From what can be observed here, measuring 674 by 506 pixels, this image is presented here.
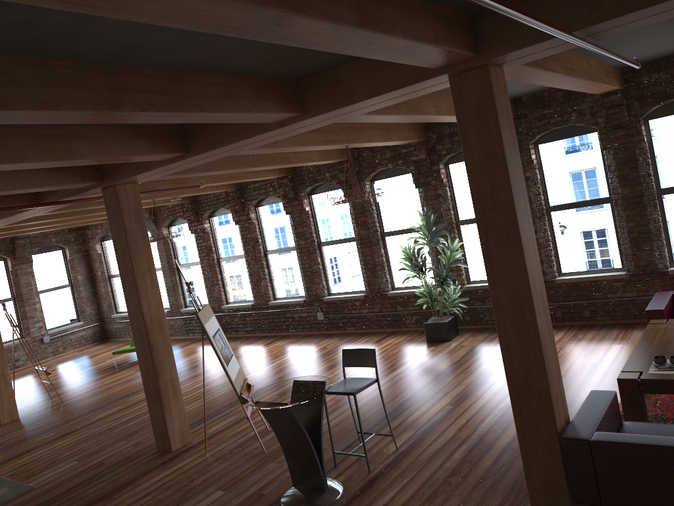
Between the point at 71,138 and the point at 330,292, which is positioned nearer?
the point at 71,138

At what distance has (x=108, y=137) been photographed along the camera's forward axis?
15.9 feet

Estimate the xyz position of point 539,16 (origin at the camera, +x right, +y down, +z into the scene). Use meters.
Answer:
(1.21, -1.25, 3.49)

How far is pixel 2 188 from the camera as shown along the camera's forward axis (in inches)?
218

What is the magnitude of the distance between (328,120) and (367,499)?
311cm

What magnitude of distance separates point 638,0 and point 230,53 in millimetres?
2317

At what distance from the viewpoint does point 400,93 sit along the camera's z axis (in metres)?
4.28

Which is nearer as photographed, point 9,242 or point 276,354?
point 276,354

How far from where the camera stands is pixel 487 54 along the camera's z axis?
12.2ft

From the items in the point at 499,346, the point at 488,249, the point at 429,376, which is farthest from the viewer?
the point at 499,346

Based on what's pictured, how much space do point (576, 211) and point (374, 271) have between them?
3575mm

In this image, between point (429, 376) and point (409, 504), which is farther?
point (429, 376)

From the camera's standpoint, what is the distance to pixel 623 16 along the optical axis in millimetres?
3245

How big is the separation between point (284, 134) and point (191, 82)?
153cm

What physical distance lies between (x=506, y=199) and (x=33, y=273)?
46.4 ft

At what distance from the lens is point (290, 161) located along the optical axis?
890 cm

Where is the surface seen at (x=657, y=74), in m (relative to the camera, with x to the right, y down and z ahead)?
(4.06, -1.91, 7.38)

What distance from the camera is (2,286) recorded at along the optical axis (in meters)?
14.2

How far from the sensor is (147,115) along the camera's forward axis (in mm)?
3533

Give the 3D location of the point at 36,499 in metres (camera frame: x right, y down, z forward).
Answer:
(-3.11, 2.83, 6.03)

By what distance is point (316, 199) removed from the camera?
11.2m

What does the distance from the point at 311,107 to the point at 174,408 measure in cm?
405

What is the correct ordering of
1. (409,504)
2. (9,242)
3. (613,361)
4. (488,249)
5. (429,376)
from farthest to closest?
(9,242) > (429,376) > (613,361) > (409,504) > (488,249)
